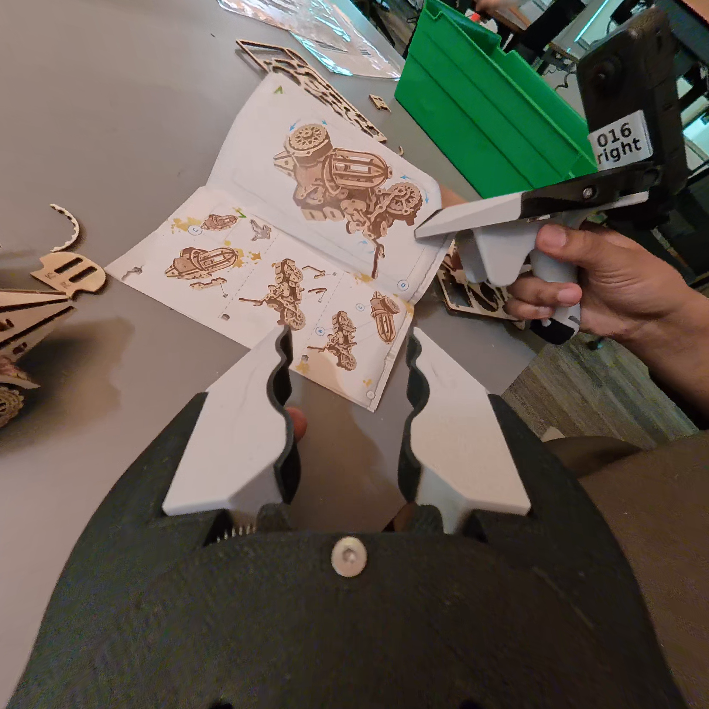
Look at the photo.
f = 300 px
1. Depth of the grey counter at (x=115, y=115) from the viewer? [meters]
0.206 meters
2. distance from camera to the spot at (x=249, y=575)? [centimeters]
4.8 centimeters
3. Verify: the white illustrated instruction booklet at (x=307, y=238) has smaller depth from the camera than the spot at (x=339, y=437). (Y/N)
N
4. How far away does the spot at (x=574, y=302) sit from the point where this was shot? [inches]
8.4 inches
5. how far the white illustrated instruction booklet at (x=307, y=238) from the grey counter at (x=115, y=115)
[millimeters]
156 millimeters
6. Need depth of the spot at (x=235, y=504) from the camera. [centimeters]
6.2 centimeters
